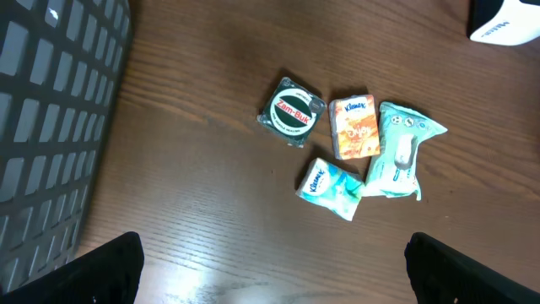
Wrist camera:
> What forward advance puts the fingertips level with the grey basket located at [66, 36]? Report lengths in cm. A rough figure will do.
Roughly 12 cm
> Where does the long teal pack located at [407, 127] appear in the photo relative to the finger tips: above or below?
Above
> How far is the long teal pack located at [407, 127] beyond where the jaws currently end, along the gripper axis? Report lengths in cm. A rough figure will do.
Roughly 24 cm
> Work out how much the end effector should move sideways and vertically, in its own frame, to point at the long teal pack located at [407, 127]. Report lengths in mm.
Right by 167 mm and down by 48 mm
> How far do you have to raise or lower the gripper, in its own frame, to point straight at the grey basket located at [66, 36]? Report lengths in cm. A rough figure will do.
Up by 6 cm
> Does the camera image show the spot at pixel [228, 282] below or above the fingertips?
Below
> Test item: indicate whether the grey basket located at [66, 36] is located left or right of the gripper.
Left
